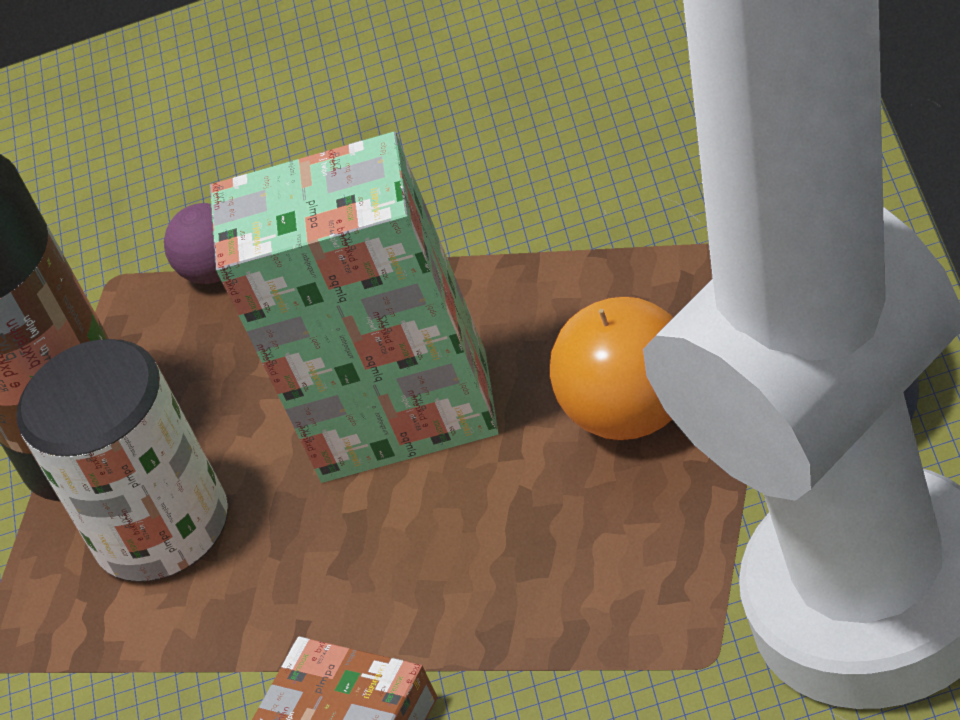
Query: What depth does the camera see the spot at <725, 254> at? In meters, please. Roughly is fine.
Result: 1.2 m.
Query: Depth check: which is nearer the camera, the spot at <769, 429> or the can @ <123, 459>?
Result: The spot at <769, 429>.
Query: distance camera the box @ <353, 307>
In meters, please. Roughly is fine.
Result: 1.4 m.
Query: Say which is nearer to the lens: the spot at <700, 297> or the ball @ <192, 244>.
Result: The spot at <700, 297>.
